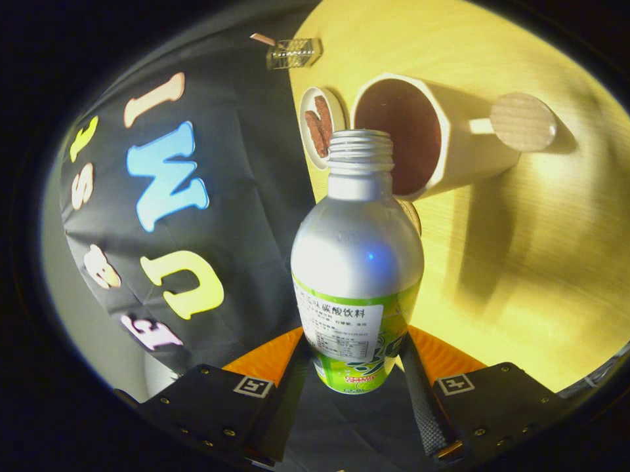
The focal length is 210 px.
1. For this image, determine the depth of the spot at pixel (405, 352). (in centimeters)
10.4 cm
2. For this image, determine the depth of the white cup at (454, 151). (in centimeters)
8.2 cm
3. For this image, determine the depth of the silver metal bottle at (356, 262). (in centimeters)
7.5 cm
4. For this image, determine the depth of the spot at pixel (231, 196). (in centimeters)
65.0 cm
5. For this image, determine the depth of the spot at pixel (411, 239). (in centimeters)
8.1 cm
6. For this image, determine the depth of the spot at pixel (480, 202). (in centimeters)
16.7 cm
